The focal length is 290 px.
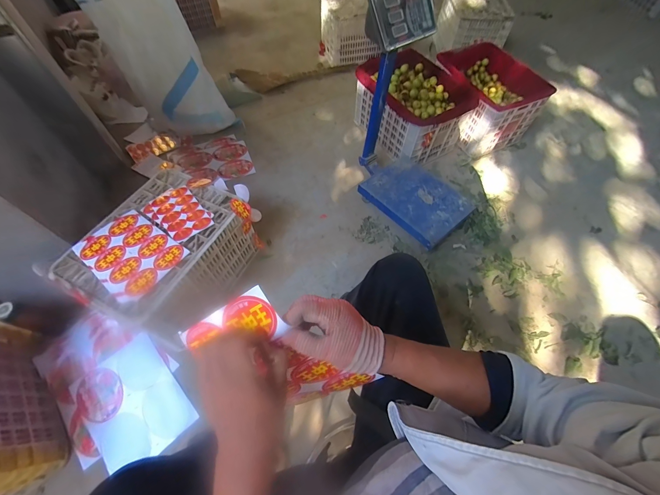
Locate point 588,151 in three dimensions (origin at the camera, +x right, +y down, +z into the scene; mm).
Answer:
(1402, -519, 1564)

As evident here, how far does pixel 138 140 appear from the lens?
4.817ft

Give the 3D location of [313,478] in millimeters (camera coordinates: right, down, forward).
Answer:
(-27, 378, 473)

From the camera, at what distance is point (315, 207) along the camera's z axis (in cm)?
126.3

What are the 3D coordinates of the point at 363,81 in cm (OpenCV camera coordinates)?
(16.0, -78.6, 137.0)

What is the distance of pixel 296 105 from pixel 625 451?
1.76 m

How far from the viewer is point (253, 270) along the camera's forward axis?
1.10 meters

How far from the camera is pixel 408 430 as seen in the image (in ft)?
1.01

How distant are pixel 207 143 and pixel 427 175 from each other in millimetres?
1082

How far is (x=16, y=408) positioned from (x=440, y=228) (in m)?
1.39

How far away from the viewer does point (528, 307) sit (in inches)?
41.45

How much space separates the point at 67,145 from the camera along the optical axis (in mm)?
1134

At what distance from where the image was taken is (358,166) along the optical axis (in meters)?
1.39

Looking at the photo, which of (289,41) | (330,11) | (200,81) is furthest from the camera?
(289,41)

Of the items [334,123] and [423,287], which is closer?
[423,287]

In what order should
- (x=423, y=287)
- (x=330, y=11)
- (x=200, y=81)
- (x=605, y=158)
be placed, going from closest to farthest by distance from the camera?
(x=423, y=287), (x=200, y=81), (x=605, y=158), (x=330, y=11)

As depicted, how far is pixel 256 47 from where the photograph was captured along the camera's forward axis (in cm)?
187.2

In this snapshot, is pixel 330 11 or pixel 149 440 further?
pixel 330 11

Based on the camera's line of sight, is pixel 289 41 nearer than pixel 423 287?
No

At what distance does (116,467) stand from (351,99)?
5.863 ft

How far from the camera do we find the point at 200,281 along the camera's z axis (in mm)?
894

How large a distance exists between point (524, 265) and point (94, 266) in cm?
145.8

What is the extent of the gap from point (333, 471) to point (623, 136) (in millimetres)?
2345
